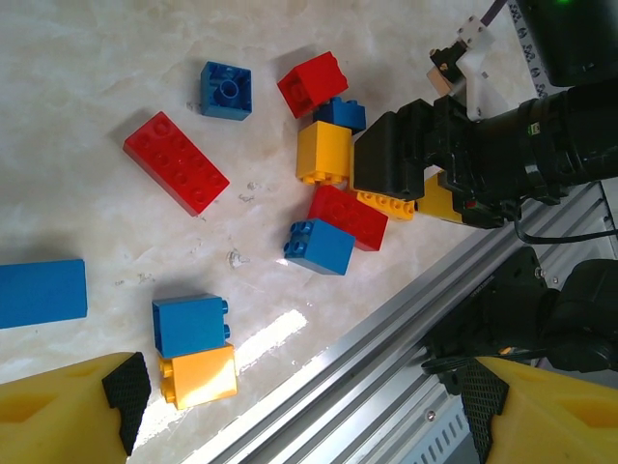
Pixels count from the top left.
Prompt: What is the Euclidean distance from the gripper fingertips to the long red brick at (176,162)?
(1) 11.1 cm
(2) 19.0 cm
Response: 2

